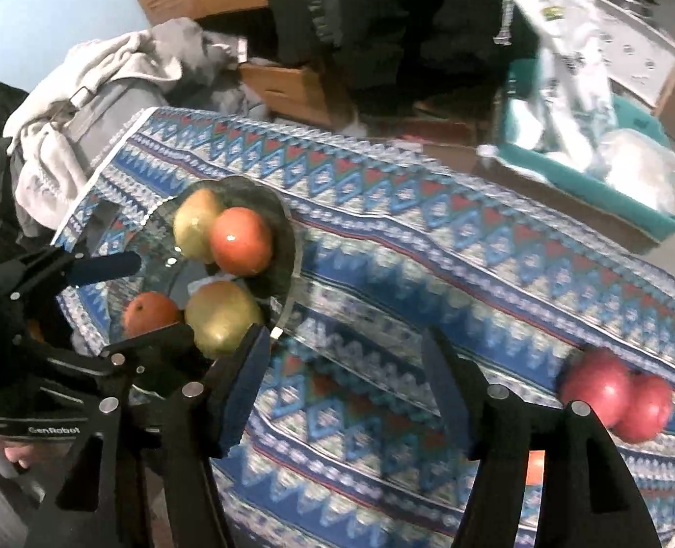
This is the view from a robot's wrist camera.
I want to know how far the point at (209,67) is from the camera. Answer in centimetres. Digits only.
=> 62.9
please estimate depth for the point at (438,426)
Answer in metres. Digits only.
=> 0.218
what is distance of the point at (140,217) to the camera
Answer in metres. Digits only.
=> 0.374
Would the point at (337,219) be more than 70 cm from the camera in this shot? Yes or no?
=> No.
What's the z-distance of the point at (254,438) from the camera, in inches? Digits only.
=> 8.5
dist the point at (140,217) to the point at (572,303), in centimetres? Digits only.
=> 54.8
